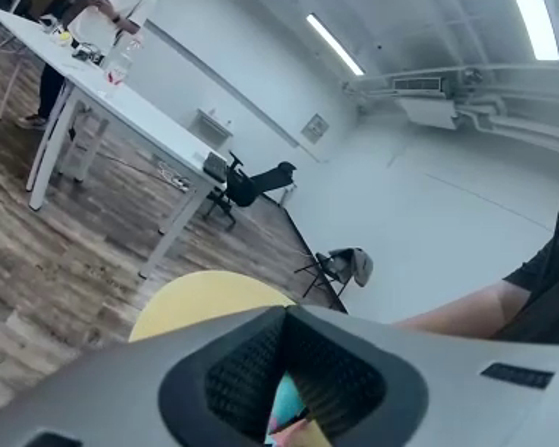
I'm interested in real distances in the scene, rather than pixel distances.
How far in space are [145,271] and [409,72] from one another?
12.276 feet

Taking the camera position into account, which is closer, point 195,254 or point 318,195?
point 195,254

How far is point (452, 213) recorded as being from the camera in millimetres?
2343

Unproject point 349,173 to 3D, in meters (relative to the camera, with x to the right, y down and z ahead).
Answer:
(1.446, -1.018, 4.364)

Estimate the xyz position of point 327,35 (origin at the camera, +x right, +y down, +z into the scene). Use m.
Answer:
(0.714, -2.861, 2.624)

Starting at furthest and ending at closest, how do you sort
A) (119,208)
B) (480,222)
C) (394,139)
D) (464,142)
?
(394,139) > (464,142) > (480,222) > (119,208)

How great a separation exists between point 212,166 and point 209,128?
3.713 meters

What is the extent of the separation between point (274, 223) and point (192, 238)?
2.355m

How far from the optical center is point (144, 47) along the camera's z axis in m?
3.115

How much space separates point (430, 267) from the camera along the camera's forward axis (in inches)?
91.85

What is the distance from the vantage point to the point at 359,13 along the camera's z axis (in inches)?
96.88

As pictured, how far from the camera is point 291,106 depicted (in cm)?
447.1

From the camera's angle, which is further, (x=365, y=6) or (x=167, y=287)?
(x=365, y=6)

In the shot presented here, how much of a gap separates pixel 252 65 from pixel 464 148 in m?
4.181

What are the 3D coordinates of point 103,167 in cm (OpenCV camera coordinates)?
(-169.7, -47.9, 177.1)

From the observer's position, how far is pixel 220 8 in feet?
10.109

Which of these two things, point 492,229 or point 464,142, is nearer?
point 492,229

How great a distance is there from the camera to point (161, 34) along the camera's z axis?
121.51 inches

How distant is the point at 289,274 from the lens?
2906mm

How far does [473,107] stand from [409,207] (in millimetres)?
1607

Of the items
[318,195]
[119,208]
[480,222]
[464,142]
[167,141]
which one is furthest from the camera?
[318,195]

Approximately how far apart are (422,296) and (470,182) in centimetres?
158.7

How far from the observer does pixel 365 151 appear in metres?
4.246
